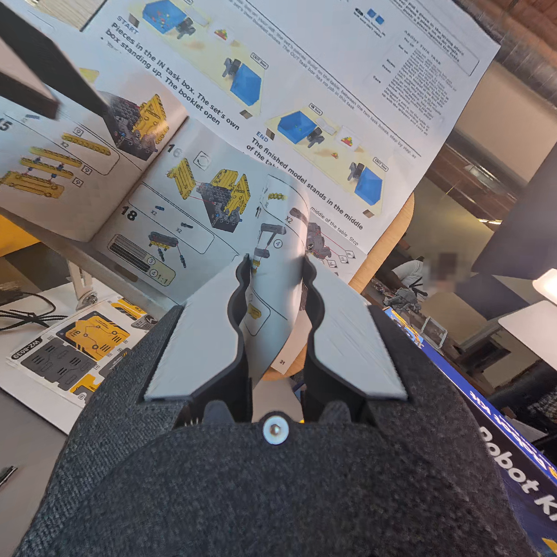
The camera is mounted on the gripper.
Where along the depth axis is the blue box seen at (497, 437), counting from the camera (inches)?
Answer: about 10.3in
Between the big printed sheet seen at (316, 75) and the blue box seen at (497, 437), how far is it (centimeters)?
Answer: about 41.4cm
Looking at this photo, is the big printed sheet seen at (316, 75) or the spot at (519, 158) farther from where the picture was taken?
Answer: the spot at (519, 158)
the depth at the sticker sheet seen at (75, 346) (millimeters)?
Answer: about 262mm
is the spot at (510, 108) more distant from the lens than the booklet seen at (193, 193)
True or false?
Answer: true
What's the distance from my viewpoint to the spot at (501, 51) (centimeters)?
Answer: about 191.3cm
